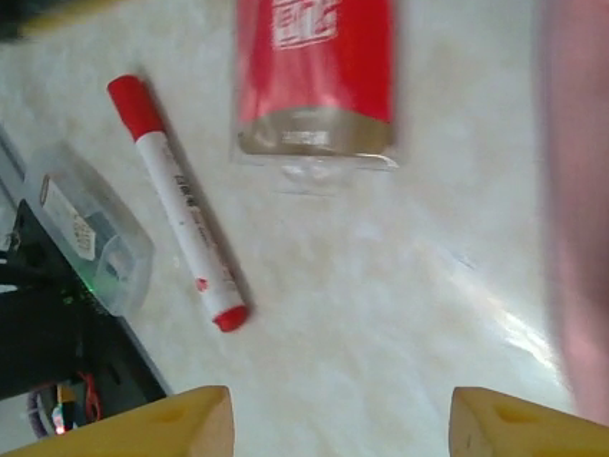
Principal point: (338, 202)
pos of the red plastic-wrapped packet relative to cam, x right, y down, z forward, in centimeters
(-0.8, -7.4, 21.6)
